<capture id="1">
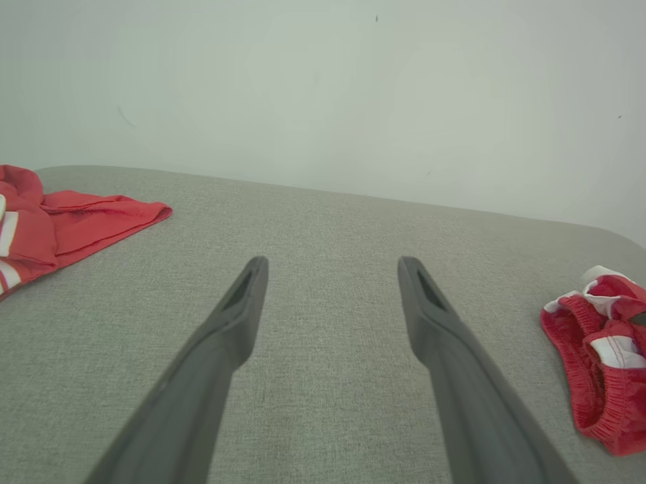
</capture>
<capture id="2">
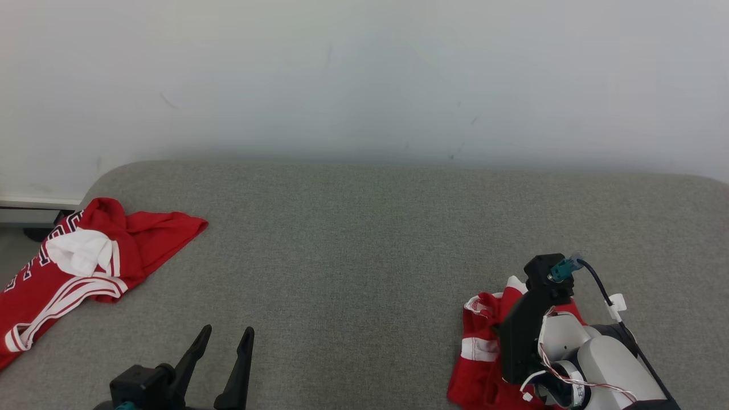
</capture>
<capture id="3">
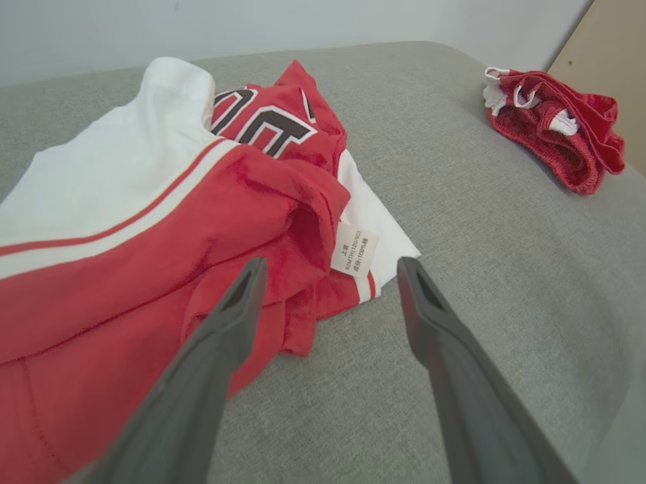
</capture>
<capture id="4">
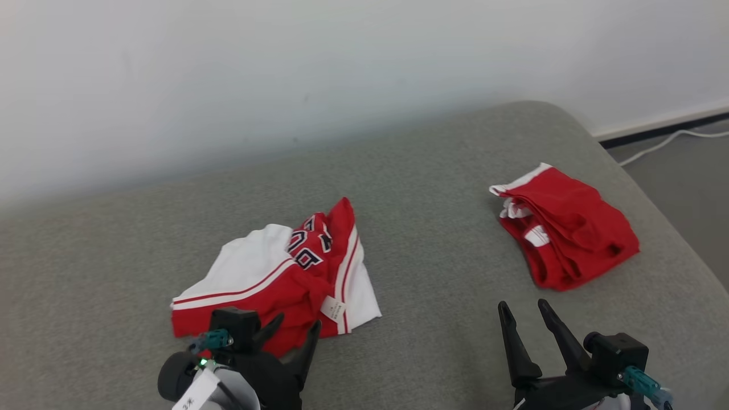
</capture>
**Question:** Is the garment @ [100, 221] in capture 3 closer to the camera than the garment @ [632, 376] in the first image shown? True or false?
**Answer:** true

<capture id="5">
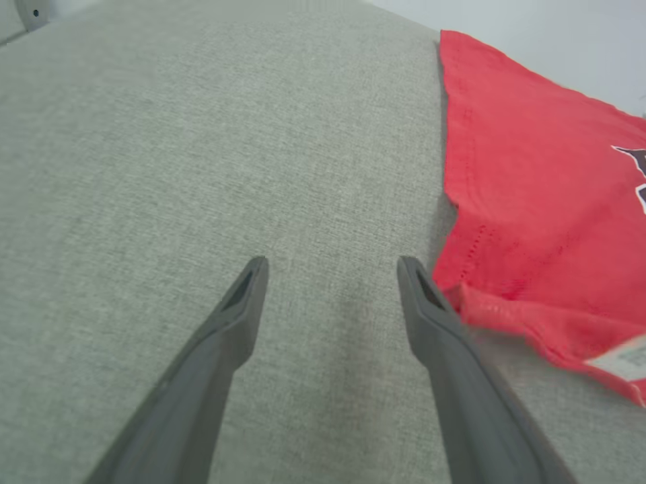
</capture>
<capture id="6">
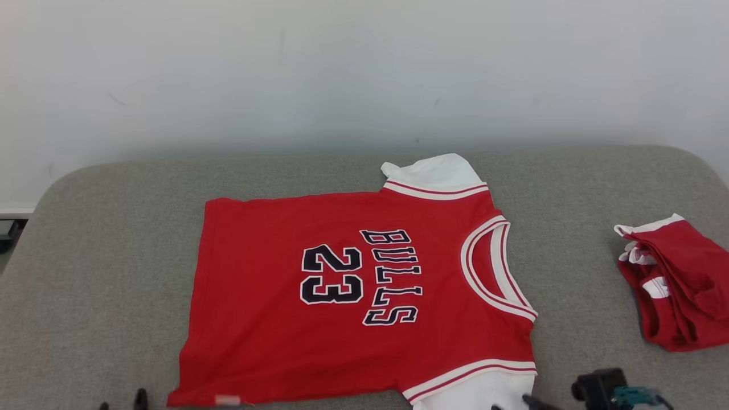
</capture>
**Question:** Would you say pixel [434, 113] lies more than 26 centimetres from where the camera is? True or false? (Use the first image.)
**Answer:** true

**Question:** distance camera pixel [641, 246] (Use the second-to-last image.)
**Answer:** 17.0 centimetres

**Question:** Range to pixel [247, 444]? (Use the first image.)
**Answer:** 19.2 centimetres

